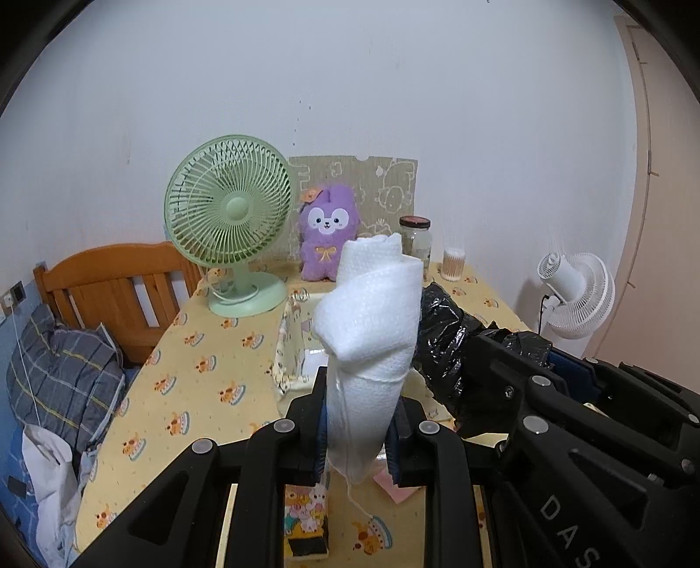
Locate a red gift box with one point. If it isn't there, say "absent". absent
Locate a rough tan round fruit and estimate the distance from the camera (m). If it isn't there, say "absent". absent
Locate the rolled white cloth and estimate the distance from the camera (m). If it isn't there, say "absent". (372, 315), 0.065m
